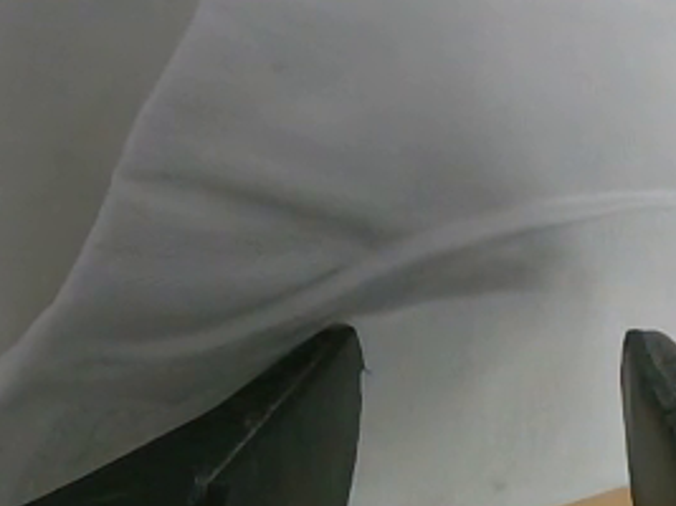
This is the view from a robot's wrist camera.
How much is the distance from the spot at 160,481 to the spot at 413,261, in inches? Around 2 in.
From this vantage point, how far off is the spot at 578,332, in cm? Around 16 cm.
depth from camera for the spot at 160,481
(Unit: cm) Around 9 cm.
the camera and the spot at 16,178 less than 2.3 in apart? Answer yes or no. No.
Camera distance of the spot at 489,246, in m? Around 0.14 m.
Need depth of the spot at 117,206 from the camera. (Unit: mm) Around 122 mm.
